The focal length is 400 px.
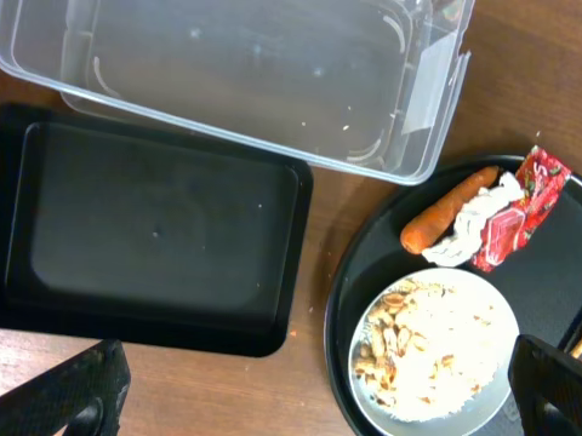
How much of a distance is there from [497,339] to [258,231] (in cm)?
27.9

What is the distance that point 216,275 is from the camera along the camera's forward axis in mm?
390

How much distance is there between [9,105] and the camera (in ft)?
1.153

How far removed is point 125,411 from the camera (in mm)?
392

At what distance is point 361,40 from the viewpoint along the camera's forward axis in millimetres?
384

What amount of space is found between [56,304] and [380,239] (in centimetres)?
31.4

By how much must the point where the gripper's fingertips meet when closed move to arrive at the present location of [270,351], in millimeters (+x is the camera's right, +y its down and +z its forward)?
(-25, 95, 287)

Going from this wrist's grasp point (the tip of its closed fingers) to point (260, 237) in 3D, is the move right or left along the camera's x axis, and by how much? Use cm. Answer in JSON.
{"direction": "left", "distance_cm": 3.6}

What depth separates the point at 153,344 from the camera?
1.206ft

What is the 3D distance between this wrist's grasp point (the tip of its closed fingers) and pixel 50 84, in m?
0.292

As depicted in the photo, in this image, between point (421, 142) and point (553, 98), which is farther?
point (553, 98)

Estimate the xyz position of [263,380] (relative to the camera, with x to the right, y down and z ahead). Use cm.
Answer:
(-2.7, 16.5, 40.0)

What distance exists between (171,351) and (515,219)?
371 millimetres

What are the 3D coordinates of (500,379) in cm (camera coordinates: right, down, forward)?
(22.7, 17.6, 40.8)

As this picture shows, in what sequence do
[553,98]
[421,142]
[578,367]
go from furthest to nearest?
[553,98]
[421,142]
[578,367]

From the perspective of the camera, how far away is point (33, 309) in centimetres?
37.8

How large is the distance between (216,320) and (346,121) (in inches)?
9.20

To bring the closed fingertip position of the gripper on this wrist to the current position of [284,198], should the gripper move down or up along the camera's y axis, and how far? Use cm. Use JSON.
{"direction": "up", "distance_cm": 5.4}

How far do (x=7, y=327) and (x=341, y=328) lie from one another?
0.296 m

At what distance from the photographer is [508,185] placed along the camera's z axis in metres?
0.361

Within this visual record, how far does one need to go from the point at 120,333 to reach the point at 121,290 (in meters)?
0.040

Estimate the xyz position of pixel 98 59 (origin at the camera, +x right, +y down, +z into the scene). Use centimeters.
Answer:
(-17.3, -14.3, 36.9)

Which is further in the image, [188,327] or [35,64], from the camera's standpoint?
[188,327]

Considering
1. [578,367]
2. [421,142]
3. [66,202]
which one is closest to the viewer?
[578,367]

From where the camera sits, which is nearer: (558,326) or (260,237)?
(260,237)

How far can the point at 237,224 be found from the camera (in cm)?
38.8

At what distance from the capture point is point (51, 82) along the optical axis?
28.9 centimetres
